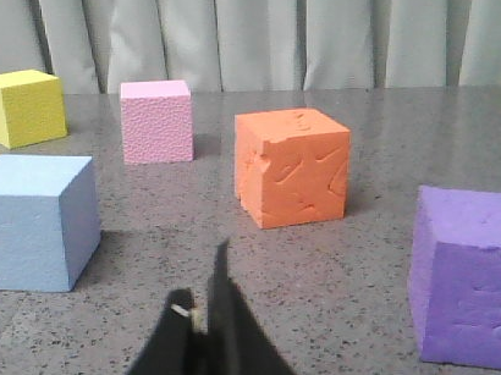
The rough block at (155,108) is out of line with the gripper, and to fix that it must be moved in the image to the right.
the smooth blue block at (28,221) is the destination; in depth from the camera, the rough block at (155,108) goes closer
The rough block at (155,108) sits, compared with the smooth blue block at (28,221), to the right in the photo.
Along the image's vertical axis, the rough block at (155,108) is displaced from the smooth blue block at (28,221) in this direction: up.
